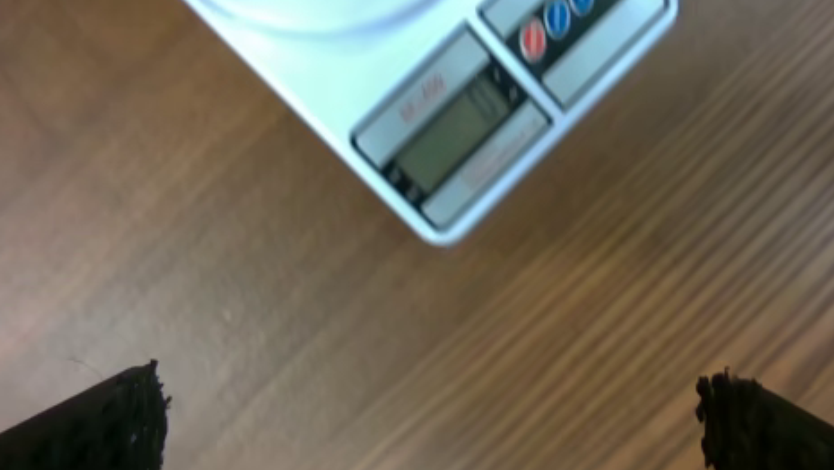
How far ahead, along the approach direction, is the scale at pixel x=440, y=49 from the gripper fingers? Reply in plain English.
Along where the gripper points, the separation between its tips and the scale is 0.165 metres.
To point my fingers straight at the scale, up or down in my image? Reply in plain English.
Aiming the end effector at the scale requires, in the camera image, a move up.
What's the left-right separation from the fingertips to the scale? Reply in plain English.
The horizontal offset in the image from the tool tip to the scale is 0.003 metres to the left.
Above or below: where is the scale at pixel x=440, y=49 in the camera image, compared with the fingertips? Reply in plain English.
In the camera image, the scale at pixel x=440, y=49 is above the fingertips.
